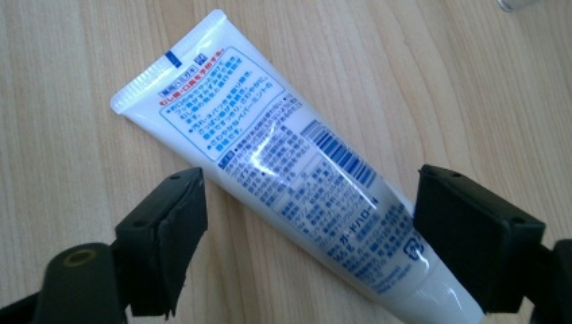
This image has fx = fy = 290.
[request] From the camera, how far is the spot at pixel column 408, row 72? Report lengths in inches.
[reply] 6.0 inches
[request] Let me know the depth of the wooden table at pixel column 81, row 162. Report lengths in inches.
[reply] 4.7 inches
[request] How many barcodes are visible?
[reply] One
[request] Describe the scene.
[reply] A white tube with blue and red printed text lies diagonally on a light wood-grain surface. Black gripper fingers come in from the left and right sides. A small part of another object shows at the top right edge.
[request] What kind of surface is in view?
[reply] A light wood-grain surface
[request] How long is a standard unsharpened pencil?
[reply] A standard unsharpened pencil is about 19 centimetres long.
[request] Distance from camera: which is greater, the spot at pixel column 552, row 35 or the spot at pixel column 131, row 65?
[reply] The spot at pixel column 552, row 35
